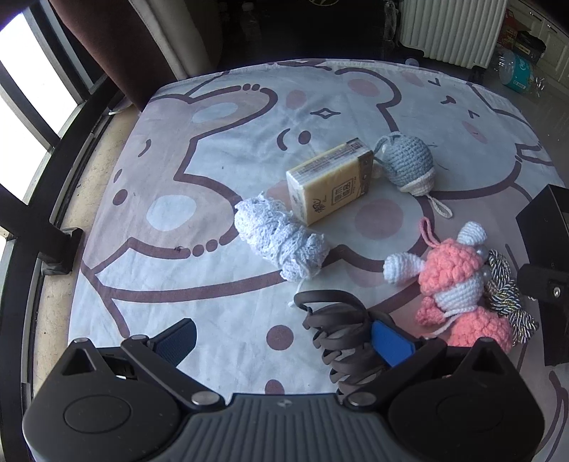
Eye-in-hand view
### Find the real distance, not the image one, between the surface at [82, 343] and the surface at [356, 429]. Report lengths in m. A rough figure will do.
0.10m

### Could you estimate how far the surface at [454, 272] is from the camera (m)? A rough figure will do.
0.16m

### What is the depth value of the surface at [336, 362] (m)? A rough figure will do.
0.15m

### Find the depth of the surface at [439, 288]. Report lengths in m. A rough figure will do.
0.17m

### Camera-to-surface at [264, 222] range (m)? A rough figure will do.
0.20m

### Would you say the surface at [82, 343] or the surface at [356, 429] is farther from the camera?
The surface at [82, 343]

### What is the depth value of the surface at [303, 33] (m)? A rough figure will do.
0.51m

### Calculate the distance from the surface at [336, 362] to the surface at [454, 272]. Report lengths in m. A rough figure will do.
0.10m

